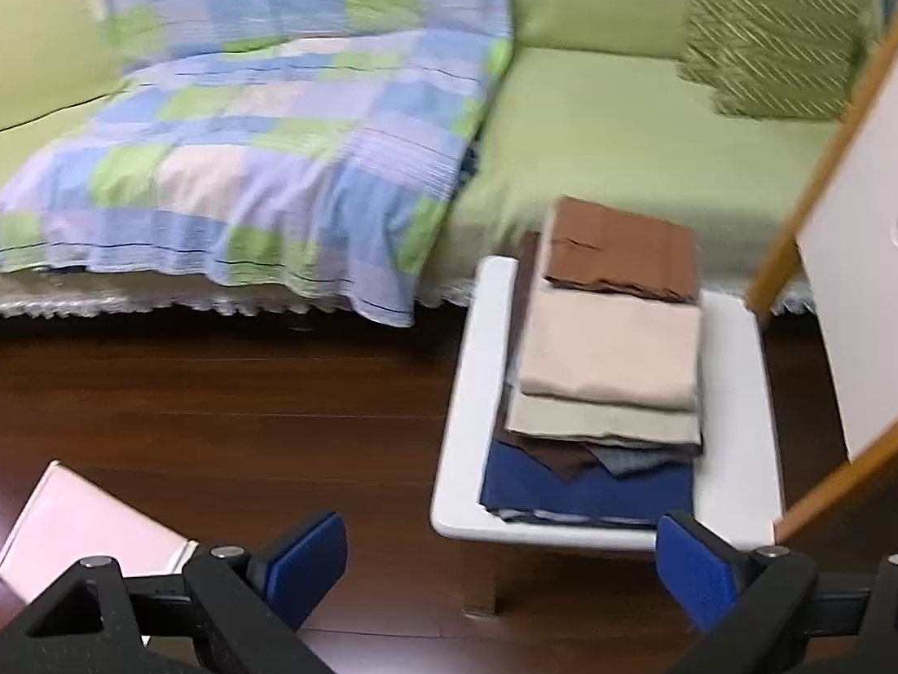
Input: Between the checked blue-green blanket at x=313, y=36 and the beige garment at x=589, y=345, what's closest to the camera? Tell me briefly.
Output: The beige garment, by the look of it.
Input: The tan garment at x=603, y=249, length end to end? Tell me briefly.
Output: Roughly 15.9 cm.
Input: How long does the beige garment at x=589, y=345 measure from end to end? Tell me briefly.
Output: 17.3 cm or so.
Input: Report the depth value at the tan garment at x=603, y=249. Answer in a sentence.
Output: The camera is 62.4 cm from the tan garment at x=603, y=249.
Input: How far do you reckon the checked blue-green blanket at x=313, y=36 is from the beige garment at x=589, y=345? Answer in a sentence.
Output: That's roughly 114.2 cm.
